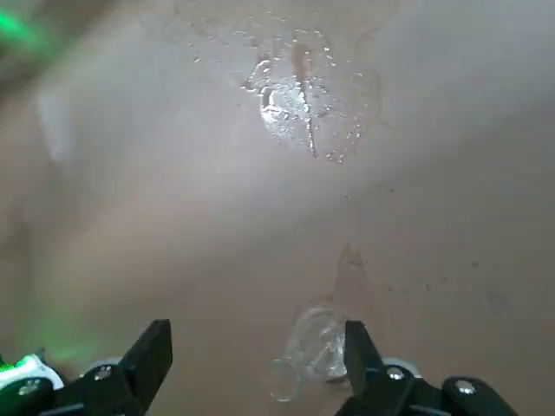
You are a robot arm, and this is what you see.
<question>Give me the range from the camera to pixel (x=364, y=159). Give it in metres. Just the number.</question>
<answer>0.433</answer>
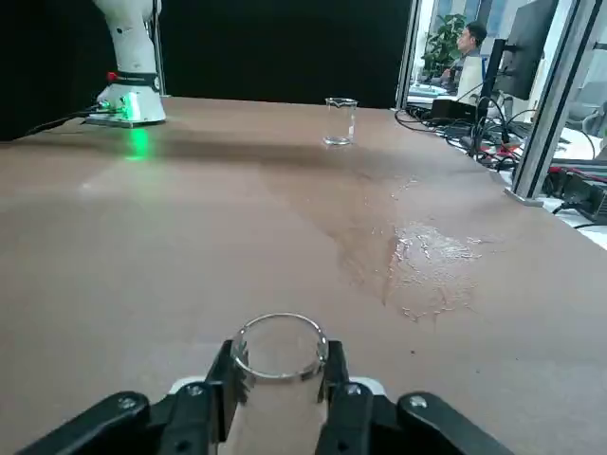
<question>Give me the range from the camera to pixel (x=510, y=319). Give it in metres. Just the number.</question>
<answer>0.387</answer>
